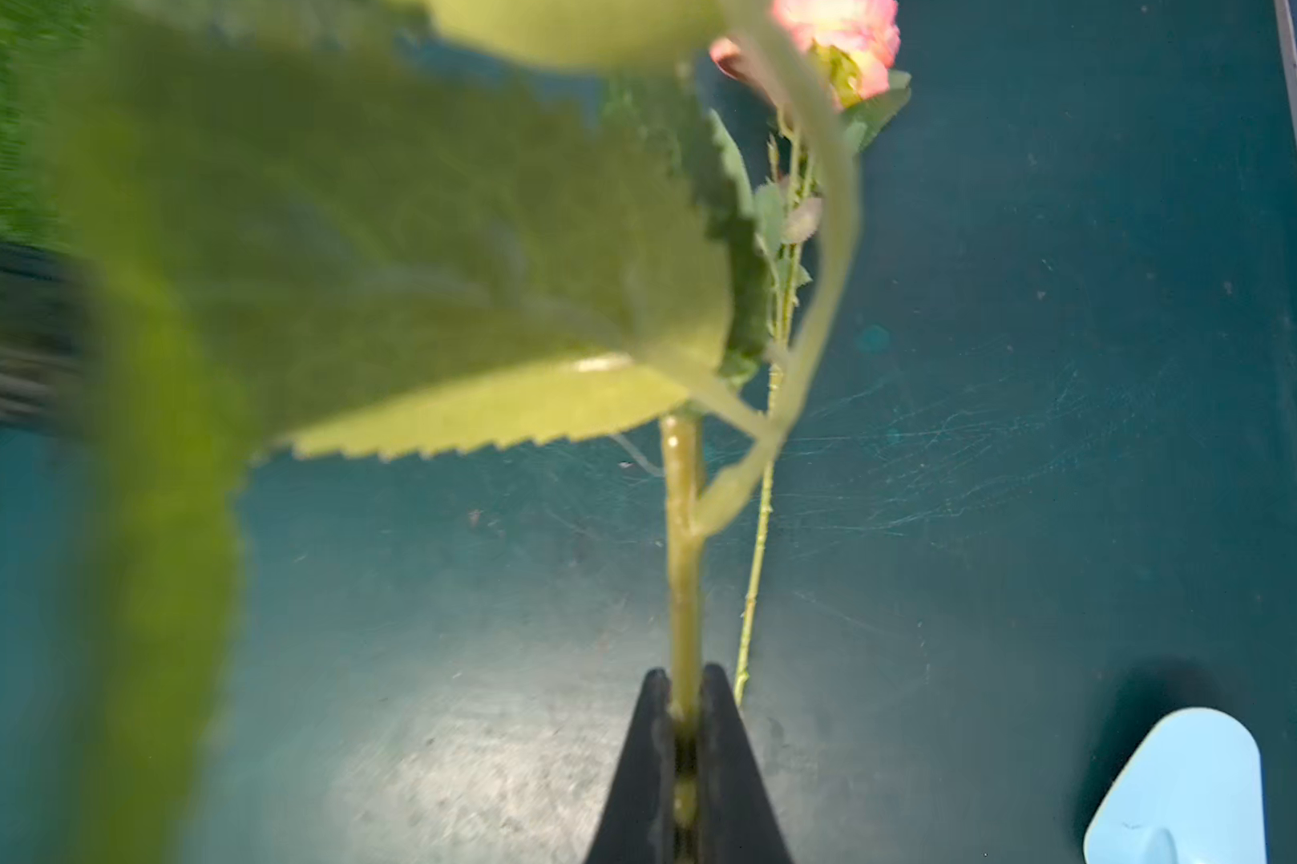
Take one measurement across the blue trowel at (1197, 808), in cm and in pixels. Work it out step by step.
Actual span ≈ 7.1 cm
Edges: (1098, 808), (1262, 808)
Span in the image = 1262 − 1098 = 164 px
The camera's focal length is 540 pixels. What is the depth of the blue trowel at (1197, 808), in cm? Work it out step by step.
Distance = focal length × actual span / span in the image = 540 × 7.1 / 164 = 23.4 cm
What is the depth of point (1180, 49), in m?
0.330
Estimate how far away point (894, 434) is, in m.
0.307
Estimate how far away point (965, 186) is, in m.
0.329
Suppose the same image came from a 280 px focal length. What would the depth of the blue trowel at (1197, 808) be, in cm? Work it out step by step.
Distance = focal length × actual span / span in the image = 280 × 7.1 / 164 = 12.1 cm
